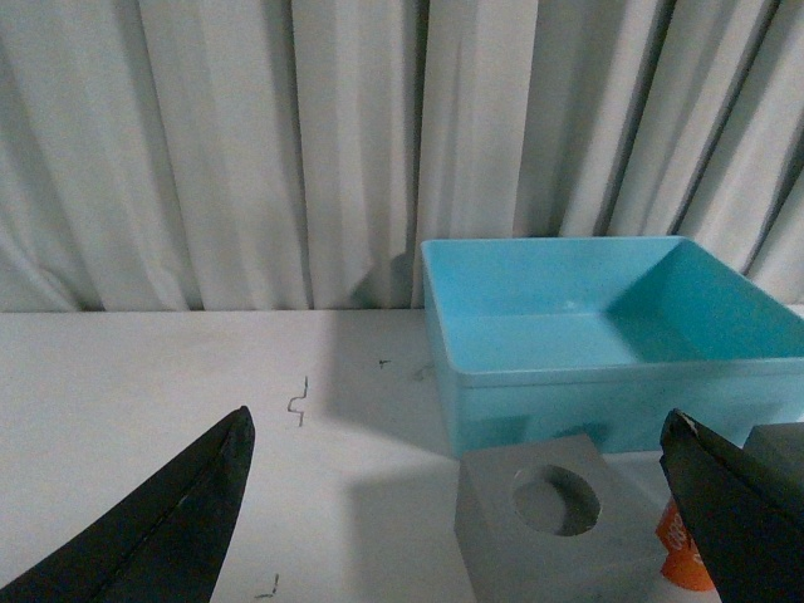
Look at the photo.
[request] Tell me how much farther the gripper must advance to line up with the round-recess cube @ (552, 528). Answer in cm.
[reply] Something like 11.1 cm.
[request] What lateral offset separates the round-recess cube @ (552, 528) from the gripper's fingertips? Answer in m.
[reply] Approximately 0.079 m right.
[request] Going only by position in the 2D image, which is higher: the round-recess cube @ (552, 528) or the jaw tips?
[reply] In the 2D image, the jaw tips appear higher than the round-recess cube @ (552, 528).
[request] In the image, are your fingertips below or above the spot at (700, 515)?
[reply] The fingertips appear above the spot at (700, 515) in the image.
